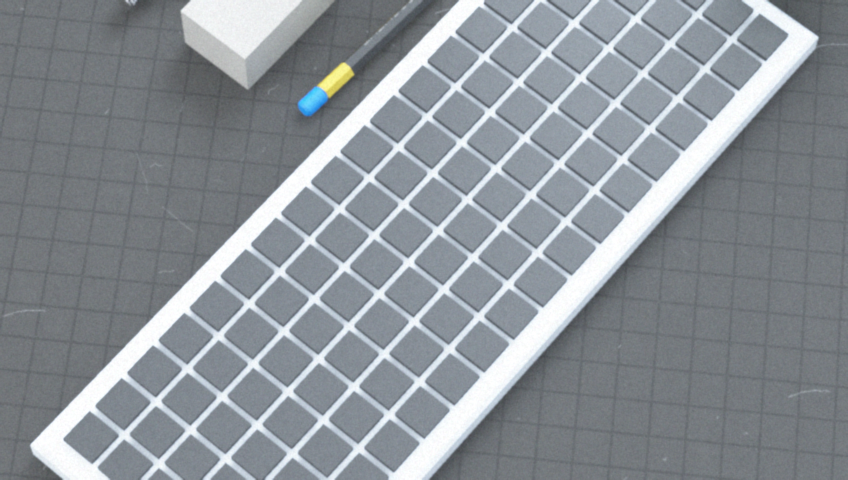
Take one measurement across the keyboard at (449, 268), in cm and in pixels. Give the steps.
Real size ≈ 13.2 cm
Edges: (321, 144), (539, 355)
Size in the image = √((539 - 321)² + (355 - 144)²) = 303 px
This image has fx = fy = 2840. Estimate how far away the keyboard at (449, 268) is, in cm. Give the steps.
Distance from the camera = focal length · real size / size in the image = 2840 · 13.2 / 303 = 123.7 cm
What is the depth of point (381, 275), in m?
1.178
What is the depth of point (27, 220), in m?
1.206
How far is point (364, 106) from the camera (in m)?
1.215
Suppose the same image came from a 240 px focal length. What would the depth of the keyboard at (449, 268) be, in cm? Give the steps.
Distance from the camera = focal length · real size / size in the image = 240 · 13.2 / 303 = 10.5 cm
